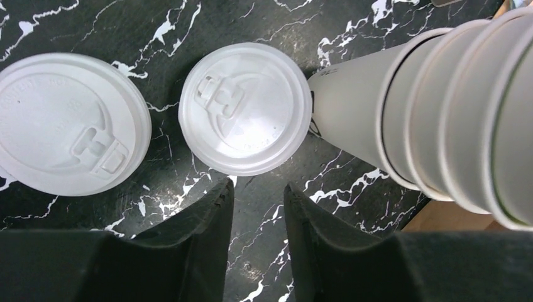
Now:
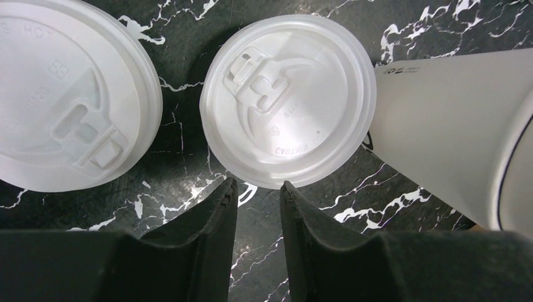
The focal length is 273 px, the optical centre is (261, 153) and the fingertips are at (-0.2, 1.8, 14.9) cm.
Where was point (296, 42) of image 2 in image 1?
[244, 62]
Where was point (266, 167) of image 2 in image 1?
[239, 160]
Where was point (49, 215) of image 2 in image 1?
[73, 220]
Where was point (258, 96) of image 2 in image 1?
[222, 106]
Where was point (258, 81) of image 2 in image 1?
[220, 94]
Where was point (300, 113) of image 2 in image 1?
[257, 115]
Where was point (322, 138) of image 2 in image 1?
[279, 132]
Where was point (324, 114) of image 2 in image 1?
[276, 113]
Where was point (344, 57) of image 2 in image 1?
[282, 69]
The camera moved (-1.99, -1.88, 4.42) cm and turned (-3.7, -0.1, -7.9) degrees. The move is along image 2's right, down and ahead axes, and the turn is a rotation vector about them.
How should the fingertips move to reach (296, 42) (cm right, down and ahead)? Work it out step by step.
In image 1: (244, 62)
Lens distortion: small
Corrected for the turn = (244, 62) rotated by (3.7, 0.1, 7.9) degrees = (258, 41)
Disparity in x = 258 - 296 = -38 px
Pixels from centre = 258 - 261 = -3 px
Depth = (focal length × move right - pixels from centre × move ahead) / disparity = (273 × (-1.99) - (-3) × 4.42) / (-38) = (-543.27 - (-13.26)) / (-38) = -530.01 / (-38) = 13.9 cm
Right of the camera = (x - centre x) × depth / focal length = (296 - 261) × 13.9 / 273 = 1.8 cm
Down from the camera = (y - centre y) × depth / focal length = (42 - 153) × 13.9 / 273 = -5.7 cm
Offset = (right, down, depth) - fingertips = (1.8, -5.7, 13.9) - (-0.2, 1.8, 14.9) = (2.0, -7.5, -1.0) cm
Between the fingers? no
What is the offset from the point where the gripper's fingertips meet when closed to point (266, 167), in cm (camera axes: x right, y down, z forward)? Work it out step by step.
In image 1: (239, 160)
Lens distortion: small
Corrected for the turn = (239, 160) rotated by (3.7, 0.1, 7.9) degrees = (240, 139)
Disparity in y = 139 - 167 = -28 px
Pixels from centre = 139 - 153 = -14 px
Depth = (focal length × move down - pixels from centre × move ahead) / disparity = (273 × (-1.88) - (-14) × 4.42) / (-28) = (-513.24 - (-61.88)) / (-28) = -451.36 / (-28) = 16.1 cm
Right of the camera = (x - centre x) × depth / focal length = (266 - 261) × 16.1 / 273 = 0.3 cm
Down from the camera = (y - centre y) × depth / focal length = (167 - 153) × 16.1 / 273 = 0.8 cm
Offset = (right, down, depth) - fingertips = (0.3, 0.8, 16.1) - (-0.2, 1.8, 14.9) = (0.5, -1.0, 1.2) cm
Between the fingers? maybe
